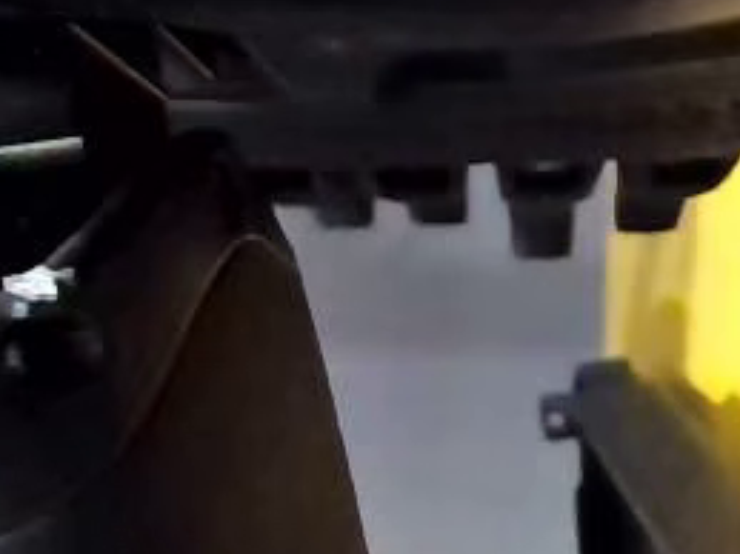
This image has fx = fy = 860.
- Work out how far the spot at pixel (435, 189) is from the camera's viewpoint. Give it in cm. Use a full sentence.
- Relative to the camera, the spot at pixel (435, 189) sits at a depth of 9.8 cm.
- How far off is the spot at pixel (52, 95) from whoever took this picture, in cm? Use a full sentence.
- The range from the camera to the spot at pixel (52, 95) is 6.1 cm.
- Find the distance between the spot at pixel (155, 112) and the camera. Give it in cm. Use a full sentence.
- The spot at pixel (155, 112) sits 7.0 cm from the camera.
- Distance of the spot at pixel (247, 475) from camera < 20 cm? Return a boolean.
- True
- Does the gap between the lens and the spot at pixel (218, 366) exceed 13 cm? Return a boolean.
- False
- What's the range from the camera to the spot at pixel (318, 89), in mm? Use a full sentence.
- The spot at pixel (318, 89) has a depth from the camera of 73 mm.
